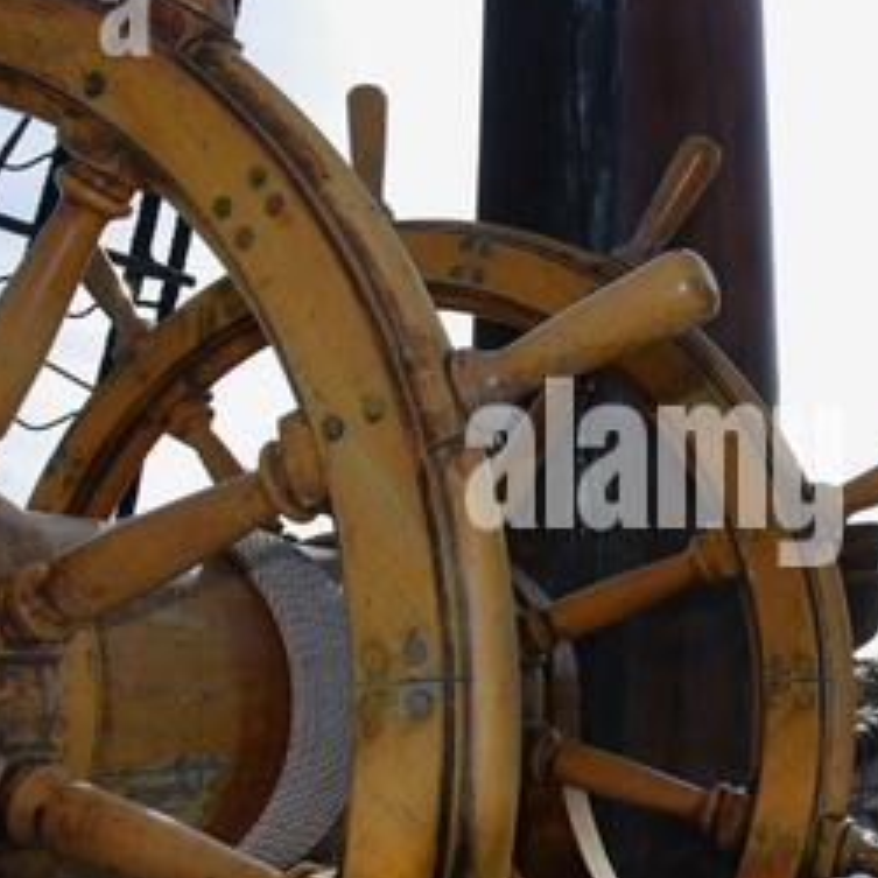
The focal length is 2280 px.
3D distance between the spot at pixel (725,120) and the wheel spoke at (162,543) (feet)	6.6
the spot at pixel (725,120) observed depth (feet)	13.1
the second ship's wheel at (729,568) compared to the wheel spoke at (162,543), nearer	wheel spoke
